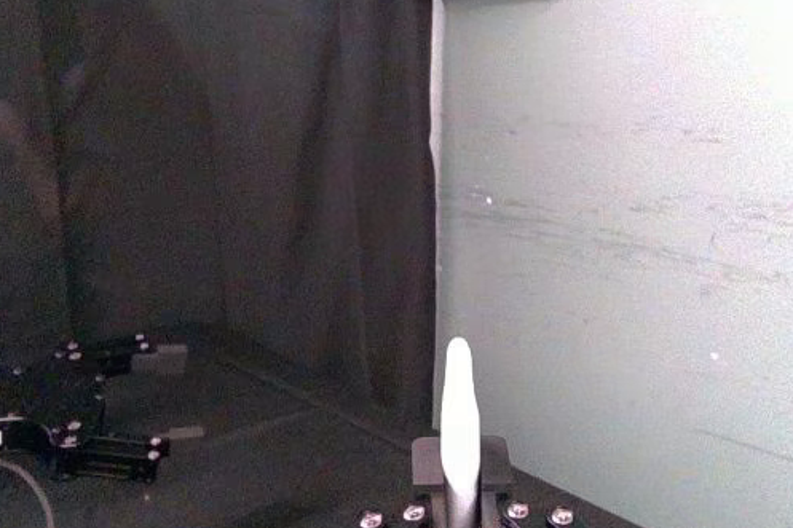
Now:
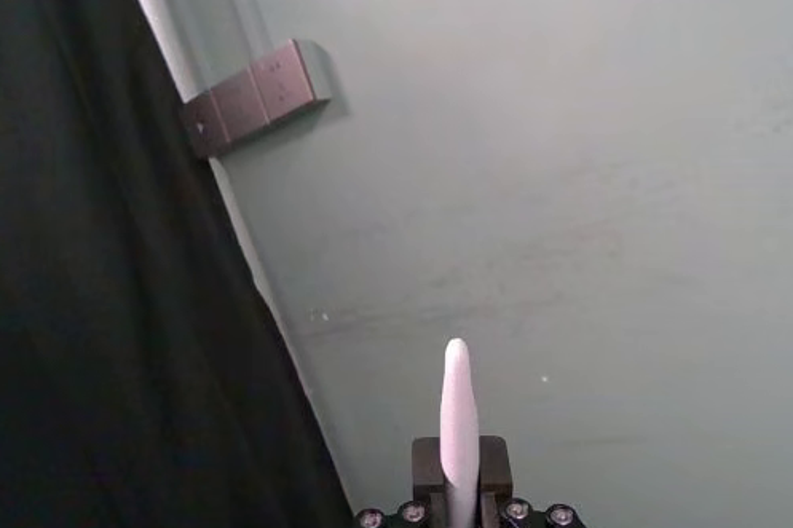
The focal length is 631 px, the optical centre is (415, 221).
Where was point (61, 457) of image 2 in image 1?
[196, 228]
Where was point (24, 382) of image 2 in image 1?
[189, 142]
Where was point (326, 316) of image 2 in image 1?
[490, 200]
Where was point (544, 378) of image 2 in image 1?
[716, 354]
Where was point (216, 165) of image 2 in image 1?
[437, 1]
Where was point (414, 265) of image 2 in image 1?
[616, 180]
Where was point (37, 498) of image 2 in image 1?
[163, 256]
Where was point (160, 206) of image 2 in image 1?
[369, 22]
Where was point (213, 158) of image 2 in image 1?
out of view
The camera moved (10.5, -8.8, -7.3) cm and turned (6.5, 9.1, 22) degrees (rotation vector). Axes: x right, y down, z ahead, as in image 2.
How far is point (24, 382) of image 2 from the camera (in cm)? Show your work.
In image 1: (189, 142)
Lens distortion: small
With the camera's turn undone = (189, 142) rotated by (-6.5, -9.1, -22) degrees = (70, 326)
Shift in y = 326 - 382 = -56 px
Pixels from centre = 326 - 221 = 105 px
Depth = (focal length * move down - pixels from centre * move ahead) / shift = (631 * (-8.8) - 105 * (-7.3)) / (-56) = (-5552.8 - (-766.5)) / (-56) = -4786.3 / (-56) = 85.5 cm
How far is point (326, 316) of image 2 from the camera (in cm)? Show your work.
In image 1: (490, 200)
Lens distortion: small
With the camera's turn undone = (490, 200) rotated by (-6.5, -9.1, -22) degrees = (392, 263)
Shift in x = 392 - 326 = 66 px
Pixels from centre = 392 - 415 = -23 px
Depth = (focal length * move right - pixels from centre * move ahead) / shift = (631 * 10.5 - (-23) * (-7.3)) / 66 = (6625.5 - 167.9) / 66 = 6457.6 / 66 = 97.8 cm
